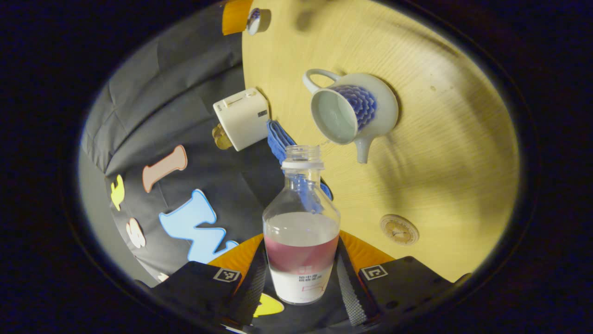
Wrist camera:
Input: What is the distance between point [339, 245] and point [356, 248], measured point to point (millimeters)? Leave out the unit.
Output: 16
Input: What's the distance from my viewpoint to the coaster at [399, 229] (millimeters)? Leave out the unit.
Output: 213
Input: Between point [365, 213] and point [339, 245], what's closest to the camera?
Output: point [339, 245]
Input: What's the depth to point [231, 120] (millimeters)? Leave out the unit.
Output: 393
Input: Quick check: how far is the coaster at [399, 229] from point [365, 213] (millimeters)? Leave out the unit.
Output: 102
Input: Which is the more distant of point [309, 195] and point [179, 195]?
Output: point [179, 195]
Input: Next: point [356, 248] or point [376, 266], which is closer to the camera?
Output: point [376, 266]
